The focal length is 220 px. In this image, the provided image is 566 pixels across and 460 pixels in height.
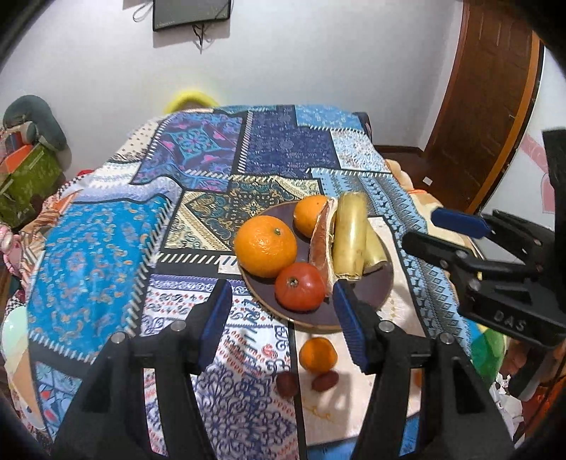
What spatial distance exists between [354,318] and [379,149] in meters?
1.99

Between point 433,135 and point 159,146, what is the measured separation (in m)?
2.26

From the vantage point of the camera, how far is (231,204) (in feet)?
1.09

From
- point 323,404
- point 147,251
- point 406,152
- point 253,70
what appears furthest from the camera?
point 406,152

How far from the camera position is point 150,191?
0.968 feet

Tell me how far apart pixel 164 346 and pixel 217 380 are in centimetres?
14.5

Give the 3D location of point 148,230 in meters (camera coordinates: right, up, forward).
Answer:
(-0.174, -0.003, 0.241)

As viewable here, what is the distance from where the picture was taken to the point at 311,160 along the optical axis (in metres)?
0.44

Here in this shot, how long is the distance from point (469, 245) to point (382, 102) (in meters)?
1.51

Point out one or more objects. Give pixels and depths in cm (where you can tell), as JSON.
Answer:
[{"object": "dark round plate", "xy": [378, 283], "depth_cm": 24.3}, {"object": "pinkish fruit wedge", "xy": [321, 241], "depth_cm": 23.0}, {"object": "red tomato", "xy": [300, 291], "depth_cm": 18.9}, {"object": "wooden door", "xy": [487, 105]}]

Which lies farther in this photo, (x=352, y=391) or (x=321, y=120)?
(x=321, y=120)

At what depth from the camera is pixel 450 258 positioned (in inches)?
3.84

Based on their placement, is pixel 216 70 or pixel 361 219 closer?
pixel 361 219

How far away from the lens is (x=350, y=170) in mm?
433

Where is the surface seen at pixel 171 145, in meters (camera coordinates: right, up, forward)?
(-0.217, 0.159, 0.360)

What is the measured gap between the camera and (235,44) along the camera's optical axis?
2.742 feet

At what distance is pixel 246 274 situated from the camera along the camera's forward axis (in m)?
0.23

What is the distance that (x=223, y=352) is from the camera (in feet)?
0.60
